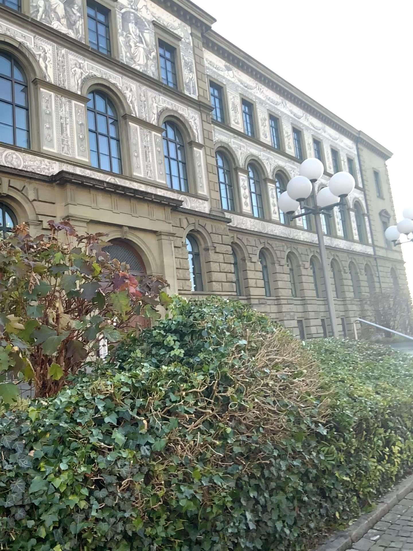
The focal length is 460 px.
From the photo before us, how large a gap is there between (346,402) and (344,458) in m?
0.54

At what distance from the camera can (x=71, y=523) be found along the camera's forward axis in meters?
2.08

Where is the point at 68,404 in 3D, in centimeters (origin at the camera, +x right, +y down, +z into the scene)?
(-74, 73, 246)

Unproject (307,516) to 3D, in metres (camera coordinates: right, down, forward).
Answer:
(0.76, 1.84, 3.41)

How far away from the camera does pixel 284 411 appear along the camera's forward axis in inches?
137

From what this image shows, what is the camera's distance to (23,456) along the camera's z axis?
85.2 inches

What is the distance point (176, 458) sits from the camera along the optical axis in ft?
8.63

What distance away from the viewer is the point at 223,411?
3195 millimetres

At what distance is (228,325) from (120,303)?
91cm

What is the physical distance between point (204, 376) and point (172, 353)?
0.27 meters

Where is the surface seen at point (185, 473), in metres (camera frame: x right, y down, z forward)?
(-0.12, 1.16, 2.61)

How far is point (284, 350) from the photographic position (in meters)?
4.04

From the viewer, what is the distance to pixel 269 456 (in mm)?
3270

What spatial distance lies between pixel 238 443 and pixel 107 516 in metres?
1.16

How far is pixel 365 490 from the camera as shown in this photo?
4062 millimetres

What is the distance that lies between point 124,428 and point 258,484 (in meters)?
1.20

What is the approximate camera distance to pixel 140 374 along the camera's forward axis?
2.74m
